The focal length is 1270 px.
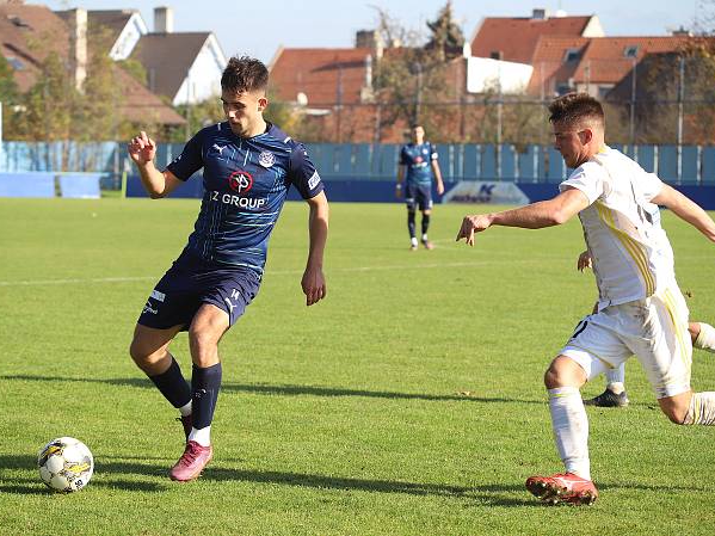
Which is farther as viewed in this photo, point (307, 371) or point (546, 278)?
point (546, 278)

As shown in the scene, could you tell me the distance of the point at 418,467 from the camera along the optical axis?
674cm

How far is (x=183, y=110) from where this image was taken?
6558 cm

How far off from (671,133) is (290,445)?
127 ft

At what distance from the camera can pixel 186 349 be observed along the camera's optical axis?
11.4m

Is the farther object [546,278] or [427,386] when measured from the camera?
[546,278]

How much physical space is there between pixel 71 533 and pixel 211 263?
1.78 metres

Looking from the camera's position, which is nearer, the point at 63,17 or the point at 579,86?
the point at 579,86

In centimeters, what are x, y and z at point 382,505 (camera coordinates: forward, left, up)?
(595, -12, -111)

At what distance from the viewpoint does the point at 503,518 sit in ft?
18.9

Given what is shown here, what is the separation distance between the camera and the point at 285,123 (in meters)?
58.6

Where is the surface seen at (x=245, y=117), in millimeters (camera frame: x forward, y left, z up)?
(6591, 582, 781)

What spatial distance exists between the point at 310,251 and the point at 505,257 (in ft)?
51.4

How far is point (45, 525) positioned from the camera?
5.54 meters

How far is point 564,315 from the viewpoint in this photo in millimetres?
13845

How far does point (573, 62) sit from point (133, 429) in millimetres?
68559

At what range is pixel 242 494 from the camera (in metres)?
6.13

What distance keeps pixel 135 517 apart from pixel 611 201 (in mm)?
2633

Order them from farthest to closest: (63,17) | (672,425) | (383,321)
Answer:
(63,17)
(383,321)
(672,425)

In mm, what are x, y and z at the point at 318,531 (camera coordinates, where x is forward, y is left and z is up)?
(5498, 170, -1141)

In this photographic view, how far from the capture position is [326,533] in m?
5.48

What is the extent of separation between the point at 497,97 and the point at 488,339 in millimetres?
38806

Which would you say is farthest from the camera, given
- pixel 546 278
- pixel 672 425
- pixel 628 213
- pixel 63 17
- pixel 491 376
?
pixel 63 17
